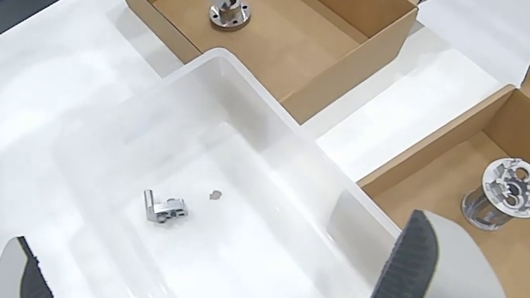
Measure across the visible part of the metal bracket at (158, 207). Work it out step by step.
True span ≈ 4.1 cm
Edges: (145, 203), (183, 216)
Apparent span = √((183 − 145)² + (216 − 203)²) = 40 px
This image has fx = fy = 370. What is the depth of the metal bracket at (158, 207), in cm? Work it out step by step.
Depth = focal length × true span / apparent span = 370 × 4.1 / 40 = 37.9 cm
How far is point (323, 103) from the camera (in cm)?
42.1
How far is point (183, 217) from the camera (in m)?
0.393
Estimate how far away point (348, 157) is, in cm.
40.4
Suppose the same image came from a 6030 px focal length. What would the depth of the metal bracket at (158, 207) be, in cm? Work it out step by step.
Depth = focal length × true span / apparent span = 6030 × 4.1 / 40 = 618.1 cm
